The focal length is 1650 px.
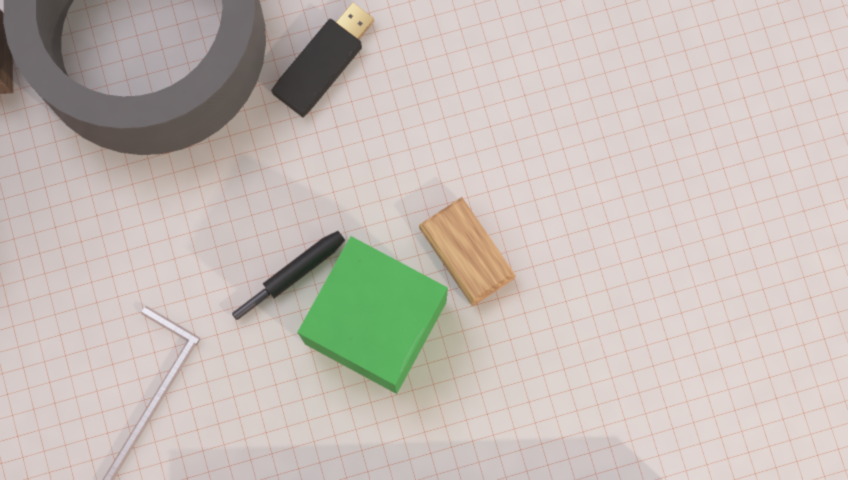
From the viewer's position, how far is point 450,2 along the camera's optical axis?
2.369ft

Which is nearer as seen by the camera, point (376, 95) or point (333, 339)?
point (333, 339)

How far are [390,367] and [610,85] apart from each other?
16.4cm

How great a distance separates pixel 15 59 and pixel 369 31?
152 mm

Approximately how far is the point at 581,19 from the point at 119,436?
26.6 centimetres

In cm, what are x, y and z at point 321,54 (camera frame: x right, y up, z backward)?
(-4.4, 8.0, -70.8)

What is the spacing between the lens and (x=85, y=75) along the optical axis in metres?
0.716

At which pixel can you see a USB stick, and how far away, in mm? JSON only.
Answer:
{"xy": [322, 60], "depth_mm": 708}

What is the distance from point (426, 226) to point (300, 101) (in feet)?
0.252

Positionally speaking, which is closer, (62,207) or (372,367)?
(372,367)

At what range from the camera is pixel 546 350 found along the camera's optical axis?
2.281 feet

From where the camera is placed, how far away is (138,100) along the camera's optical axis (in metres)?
0.665

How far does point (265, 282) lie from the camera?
69.4cm

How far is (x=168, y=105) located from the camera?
0.664m

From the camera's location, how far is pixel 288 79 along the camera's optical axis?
2.318 feet

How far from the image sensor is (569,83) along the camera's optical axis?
0.716 metres

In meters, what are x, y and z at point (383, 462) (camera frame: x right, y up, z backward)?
(-0.017, -0.093, -0.687)

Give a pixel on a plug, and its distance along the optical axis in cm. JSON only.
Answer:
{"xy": [294, 271], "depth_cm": 69.3}
